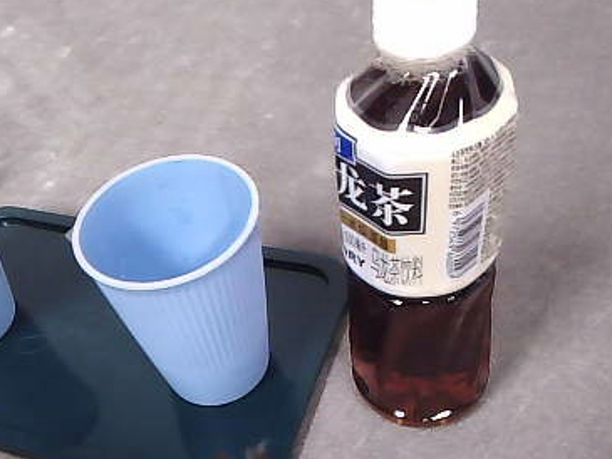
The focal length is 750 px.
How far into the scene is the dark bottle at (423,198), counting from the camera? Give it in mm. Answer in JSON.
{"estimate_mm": 258}

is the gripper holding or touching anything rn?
Nothing visible, gripper not clearly in view

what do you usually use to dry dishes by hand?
A tea towel

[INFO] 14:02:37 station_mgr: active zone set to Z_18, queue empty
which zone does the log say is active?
Z_18

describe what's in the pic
A ribbed blue cup sits on a dark tray next to a labelled bottle of dark liquid on a grey surface, with a bit of another blue object at the left edge.

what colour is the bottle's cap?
The cap is white.

